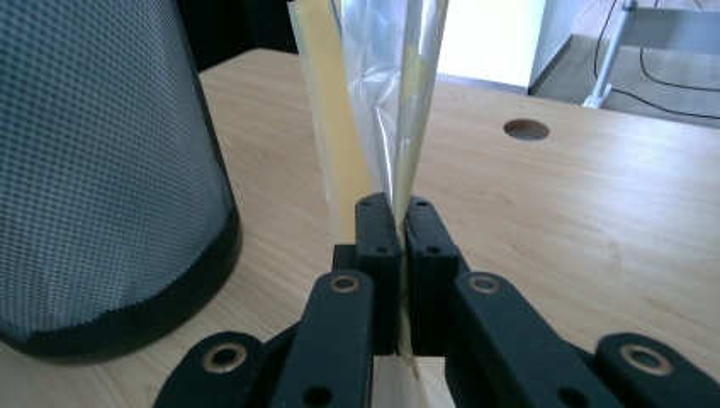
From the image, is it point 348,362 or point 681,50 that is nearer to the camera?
point 348,362

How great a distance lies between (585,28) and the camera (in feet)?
7.72

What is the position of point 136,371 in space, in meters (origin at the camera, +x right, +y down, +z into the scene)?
(-0.148, 0.111, 0.244)

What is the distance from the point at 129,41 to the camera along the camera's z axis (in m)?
0.19

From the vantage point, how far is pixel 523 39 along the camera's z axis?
1574mm

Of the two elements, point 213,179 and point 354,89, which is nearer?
point 354,89

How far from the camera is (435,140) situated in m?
0.42

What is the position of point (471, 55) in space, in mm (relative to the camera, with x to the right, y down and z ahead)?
(536, -710, 1743)

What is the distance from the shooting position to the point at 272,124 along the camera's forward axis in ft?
1.60

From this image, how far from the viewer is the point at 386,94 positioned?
0.12m

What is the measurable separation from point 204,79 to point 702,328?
703 mm

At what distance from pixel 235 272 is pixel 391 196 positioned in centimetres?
23.1

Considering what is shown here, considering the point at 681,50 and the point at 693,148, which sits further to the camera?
the point at 681,50

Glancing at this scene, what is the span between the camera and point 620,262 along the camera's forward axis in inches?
10.81

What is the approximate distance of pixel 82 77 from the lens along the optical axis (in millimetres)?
173

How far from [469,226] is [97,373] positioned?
0.966ft

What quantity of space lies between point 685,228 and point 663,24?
5.141ft

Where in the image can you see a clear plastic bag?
(382, 94)
